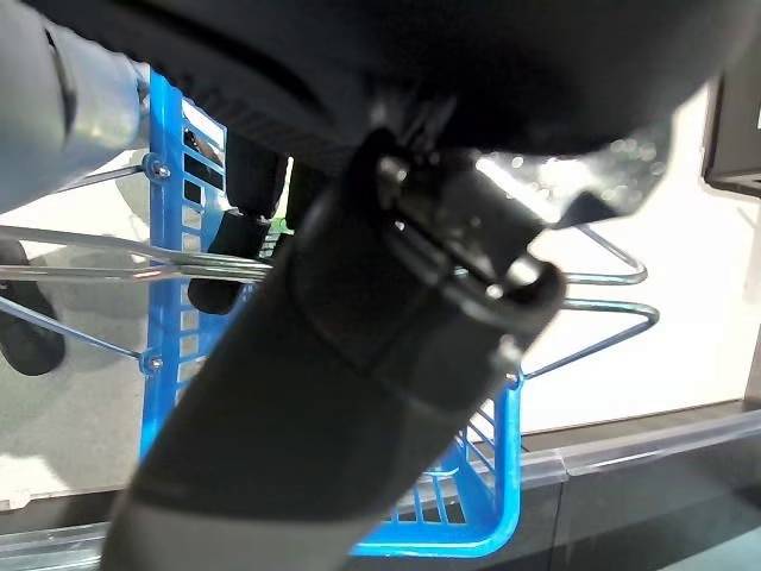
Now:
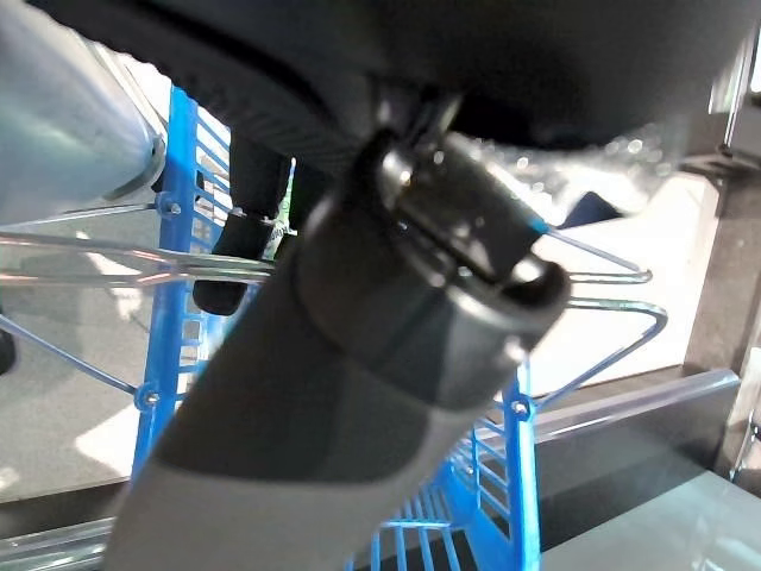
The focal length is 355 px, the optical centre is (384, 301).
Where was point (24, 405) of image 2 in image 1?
[62, 403]
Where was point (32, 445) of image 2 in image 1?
[67, 443]
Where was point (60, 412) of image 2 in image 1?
[94, 412]
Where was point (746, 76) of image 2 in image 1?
out of view
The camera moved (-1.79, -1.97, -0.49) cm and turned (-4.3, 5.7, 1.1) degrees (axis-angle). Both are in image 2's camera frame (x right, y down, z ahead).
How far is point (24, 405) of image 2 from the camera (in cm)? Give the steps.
In image 1: (62, 403)
Lens distortion: too large to triangulate
Depth by eye ≈ 44.0 cm
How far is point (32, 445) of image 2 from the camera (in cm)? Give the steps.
In image 1: (67, 443)
Lens distortion: too large to triangulate
Depth by eye ≈ 45.2 cm
